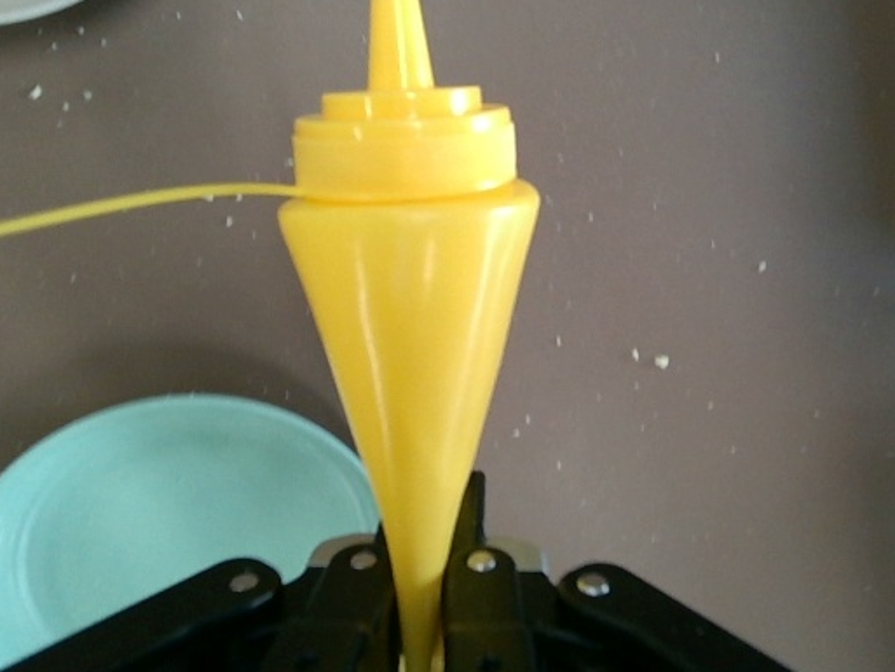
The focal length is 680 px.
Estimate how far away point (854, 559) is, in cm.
45.6
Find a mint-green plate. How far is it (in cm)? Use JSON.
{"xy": [156, 489], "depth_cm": 31.9}
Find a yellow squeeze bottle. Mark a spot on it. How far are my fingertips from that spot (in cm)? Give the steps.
Where the fingertips would meet: pixel (443, 512), depth ~ 16.4 cm
Yellow squeeze bottle: pixel (407, 229), depth ~ 10.1 cm
Ahead = object depth - fingertip depth = 10.1 - 16.4 = -6.3 cm
Right of the fingertips ~ -0.1 cm
Down from the fingertips ~ -6.5 cm
Distance = sqrt(ahead**2 + right**2 + down**2) = sqrt((-6.3)**2 + (-0.1)**2 + (-6.5)**2) = 9.1 cm
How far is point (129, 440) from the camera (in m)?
0.305
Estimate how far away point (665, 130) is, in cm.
34.7
